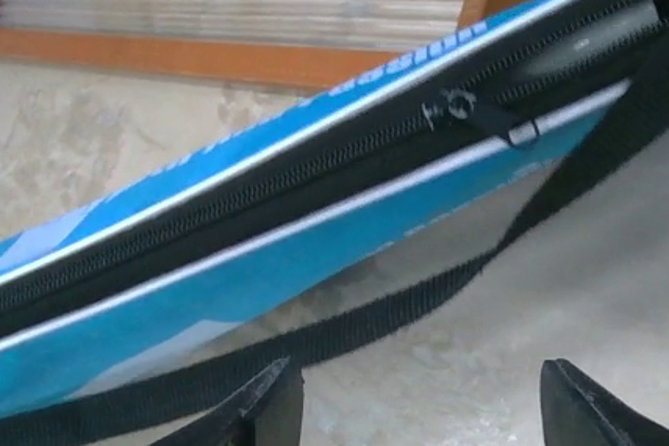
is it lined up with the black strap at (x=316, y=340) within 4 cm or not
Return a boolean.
false
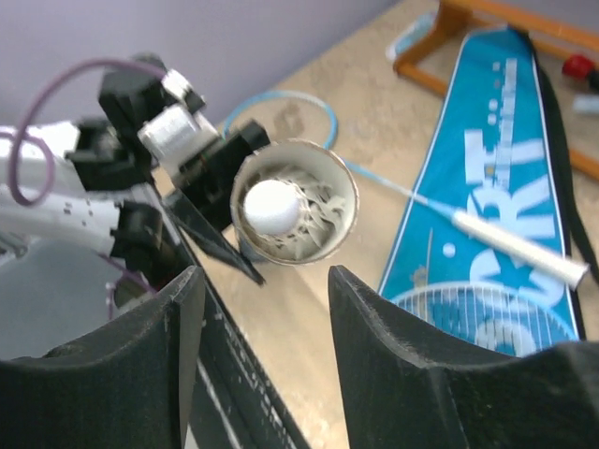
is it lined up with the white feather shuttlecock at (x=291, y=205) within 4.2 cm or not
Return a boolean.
true
